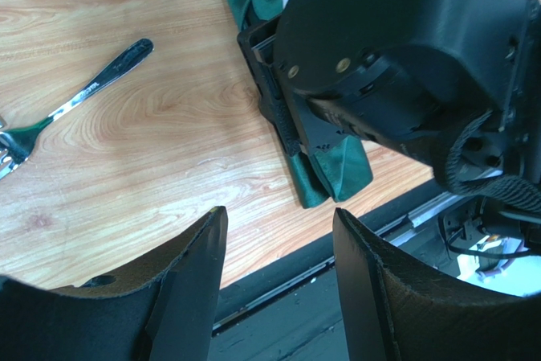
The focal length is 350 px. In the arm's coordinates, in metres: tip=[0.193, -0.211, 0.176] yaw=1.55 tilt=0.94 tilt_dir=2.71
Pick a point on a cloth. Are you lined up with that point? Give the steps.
Cloth: pixel (330, 174)
Where the gripper would land if lowered straight down: (183, 184)
Error right in the image ≈ 0.139 m
Error up in the image ≈ 0.008 m
Image right, in the arm's axes = (cos(yaw), sin(yaw)) = (cos(1.55), sin(1.55)) = (0.021, 1.000)
Image up, in the arm's axes = (-sin(yaw), cos(yaw)) = (-1.000, 0.021)
Move = error right × image right + error up × image up = 0.139 × (0.021, 1.000) + 0.008 × (-1.000, 0.021) = (-0.005, 0.139) m
Target = tip + move = (0.193, -0.211) + (-0.005, 0.139) = (0.188, -0.072) m
Distance to move = √((-0.005)² + 0.139²) = 0.139 m
Lined up (within 0.02 m)? 0.139 ≥ 0.02, so no
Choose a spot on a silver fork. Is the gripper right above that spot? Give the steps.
Silver fork: pixel (2, 153)
Where the gripper would land if lowered straight down: (183, 184)
Error right in the image ≈ -0.124 m
Error up in the image ≈ 0.023 m
Image right, in the arm's axes = (cos(yaw), sin(yaw)) = (cos(1.55), sin(1.55)) = (0.021, 1.000)
Image up, in the arm's axes = (-sin(yaw), cos(yaw)) = (-1.000, 0.021)
Move = error right × image right + error up × image up = -0.124 × (0.021, 1.000) + 0.023 × (-1.000, 0.021) = (-0.026, -0.124) m
Target = tip + move = (0.193, -0.211) + (-0.026, -0.124) = (0.167, -0.335) m
Distance to move = √((-0.026)² + (-0.124)²) = 0.127 m
Lined up (within 0.02 m)? 0.127 ≥ 0.02, so no
